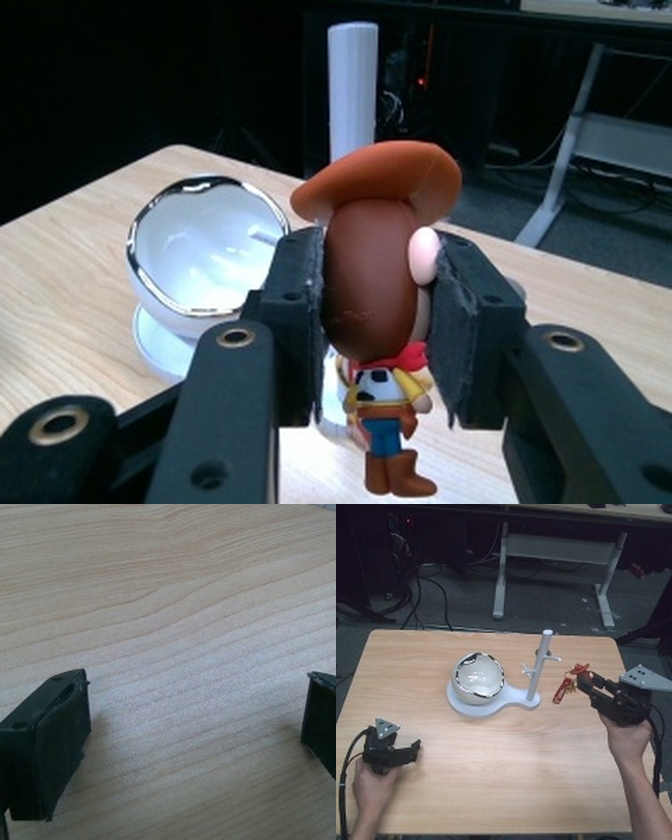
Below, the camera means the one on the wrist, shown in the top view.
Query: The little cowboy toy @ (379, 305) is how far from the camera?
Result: ~9.3 cm.
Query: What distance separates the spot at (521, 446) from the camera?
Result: ~7.1 cm.
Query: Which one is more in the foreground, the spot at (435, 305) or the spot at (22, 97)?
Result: The spot at (435, 305).
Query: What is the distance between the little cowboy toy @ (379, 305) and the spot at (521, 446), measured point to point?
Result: ~3.6 cm.
